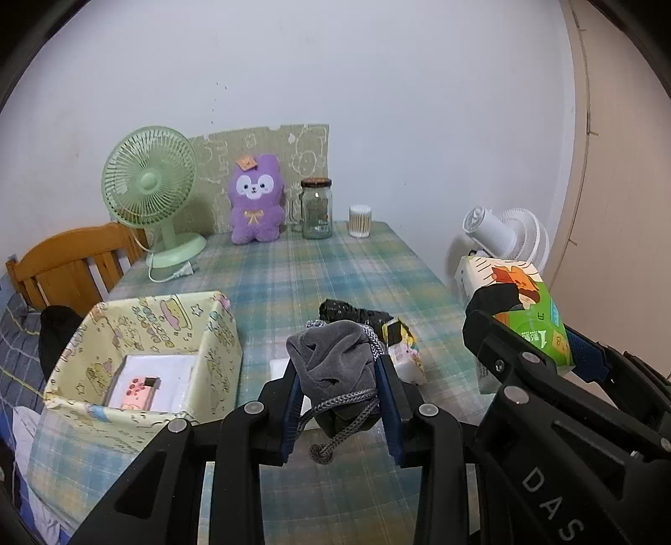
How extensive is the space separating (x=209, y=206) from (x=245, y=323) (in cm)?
44.0

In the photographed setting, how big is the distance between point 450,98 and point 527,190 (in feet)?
1.631

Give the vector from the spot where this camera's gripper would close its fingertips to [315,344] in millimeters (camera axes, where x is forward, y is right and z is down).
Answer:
(-23, -10, -13)

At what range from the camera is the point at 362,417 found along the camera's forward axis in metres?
0.093

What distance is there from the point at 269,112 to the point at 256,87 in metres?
0.081

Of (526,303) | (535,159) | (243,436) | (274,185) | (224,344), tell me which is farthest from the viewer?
(535,159)

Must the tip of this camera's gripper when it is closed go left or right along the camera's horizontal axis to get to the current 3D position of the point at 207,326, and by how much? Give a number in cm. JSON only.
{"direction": "left", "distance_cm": 11.7}

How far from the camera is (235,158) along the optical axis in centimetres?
56.4

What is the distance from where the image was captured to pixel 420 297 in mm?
418

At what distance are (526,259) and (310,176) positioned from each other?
633mm

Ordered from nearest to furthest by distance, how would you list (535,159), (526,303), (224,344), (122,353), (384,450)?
(526,303) < (384,450) < (224,344) < (122,353) < (535,159)

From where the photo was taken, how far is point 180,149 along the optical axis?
0.383 meters

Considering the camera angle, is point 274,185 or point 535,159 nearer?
point 274,185

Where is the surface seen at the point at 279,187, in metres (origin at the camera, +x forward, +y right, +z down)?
(0.580, -0.143, -0.257)

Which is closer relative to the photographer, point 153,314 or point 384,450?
point 384,450

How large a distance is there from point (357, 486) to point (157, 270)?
1.905 ft

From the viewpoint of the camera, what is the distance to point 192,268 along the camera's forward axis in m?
0.497

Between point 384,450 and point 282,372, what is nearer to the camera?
point 384,450

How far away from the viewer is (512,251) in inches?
24.55

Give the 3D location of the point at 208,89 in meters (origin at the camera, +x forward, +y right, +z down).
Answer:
(0.434, -0.328, -0.513)

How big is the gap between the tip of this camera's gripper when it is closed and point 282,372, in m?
0.156

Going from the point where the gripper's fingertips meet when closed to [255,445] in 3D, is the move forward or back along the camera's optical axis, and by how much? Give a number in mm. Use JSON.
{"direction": "back", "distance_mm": 67}

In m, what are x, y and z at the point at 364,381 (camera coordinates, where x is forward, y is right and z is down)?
(0.101, 0.011, 0.036)

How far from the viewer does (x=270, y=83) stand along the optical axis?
0.467 meters

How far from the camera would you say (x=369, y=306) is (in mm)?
397

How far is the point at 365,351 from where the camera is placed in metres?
0.114

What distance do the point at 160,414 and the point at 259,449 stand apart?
0.126m
